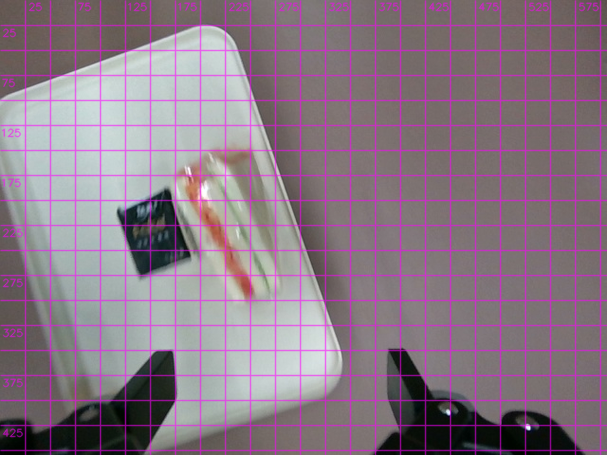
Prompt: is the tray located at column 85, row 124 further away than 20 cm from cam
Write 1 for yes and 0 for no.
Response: 1

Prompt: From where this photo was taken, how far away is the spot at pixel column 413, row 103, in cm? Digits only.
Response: 36.5

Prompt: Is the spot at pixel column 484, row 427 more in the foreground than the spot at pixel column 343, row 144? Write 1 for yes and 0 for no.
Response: 1

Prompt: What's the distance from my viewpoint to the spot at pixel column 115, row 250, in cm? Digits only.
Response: 36.6

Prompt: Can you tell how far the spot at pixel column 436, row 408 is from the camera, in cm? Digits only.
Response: 9.6

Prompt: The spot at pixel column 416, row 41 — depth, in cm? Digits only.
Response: 36.8

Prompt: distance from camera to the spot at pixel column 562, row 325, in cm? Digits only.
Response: 34.8

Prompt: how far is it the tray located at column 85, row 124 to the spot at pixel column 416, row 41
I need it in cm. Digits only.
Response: 35.0

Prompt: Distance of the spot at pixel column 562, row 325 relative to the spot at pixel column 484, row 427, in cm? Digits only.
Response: 32.4

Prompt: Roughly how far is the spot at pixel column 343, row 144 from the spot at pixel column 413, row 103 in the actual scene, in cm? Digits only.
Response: 8.2

